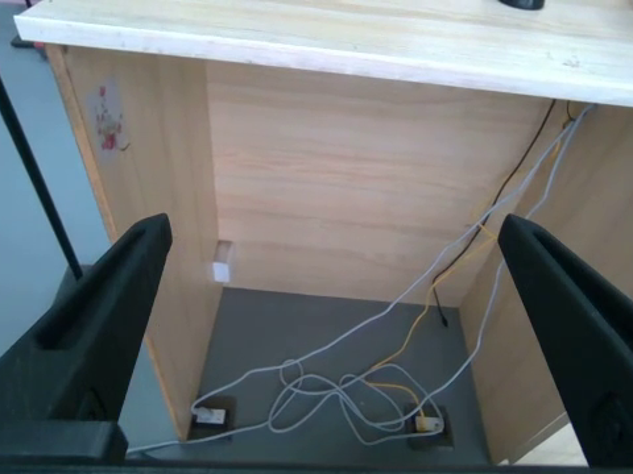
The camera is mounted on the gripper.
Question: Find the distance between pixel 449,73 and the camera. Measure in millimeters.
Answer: Close to 343 mm.

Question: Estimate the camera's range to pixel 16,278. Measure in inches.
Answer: That's 53.0 in.

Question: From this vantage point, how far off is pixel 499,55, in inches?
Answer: That's 14.6 in.

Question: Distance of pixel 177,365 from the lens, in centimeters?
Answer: 89.8 cm.

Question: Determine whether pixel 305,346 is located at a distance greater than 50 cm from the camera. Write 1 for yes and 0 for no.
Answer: 1

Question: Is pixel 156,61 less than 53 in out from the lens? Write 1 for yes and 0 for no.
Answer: 1

